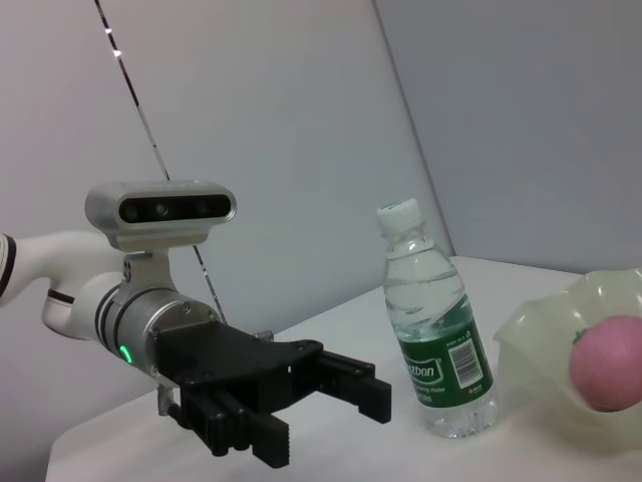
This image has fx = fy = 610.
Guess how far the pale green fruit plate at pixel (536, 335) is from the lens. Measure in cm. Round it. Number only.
48

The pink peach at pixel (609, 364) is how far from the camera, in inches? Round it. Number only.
16

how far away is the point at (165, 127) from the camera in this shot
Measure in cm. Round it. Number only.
78

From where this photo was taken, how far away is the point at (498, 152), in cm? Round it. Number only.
73

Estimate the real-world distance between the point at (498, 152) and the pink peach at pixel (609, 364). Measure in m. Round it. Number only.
0.39

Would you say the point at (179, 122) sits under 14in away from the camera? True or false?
false

